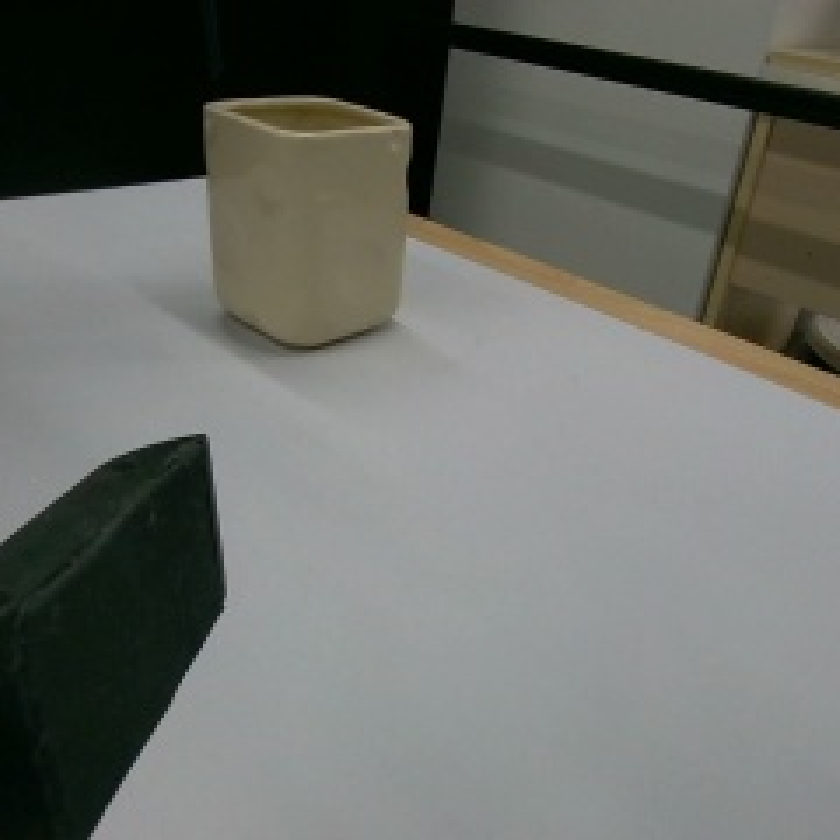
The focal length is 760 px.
Query: How wide should I open the fingers to get around the cup, in cm? No need to be exact. Just the number.
Result: 10
Query: If I'm looking through this camera, how far away is the cup, in cm? No need to be exact. Just the number.
Result: 33
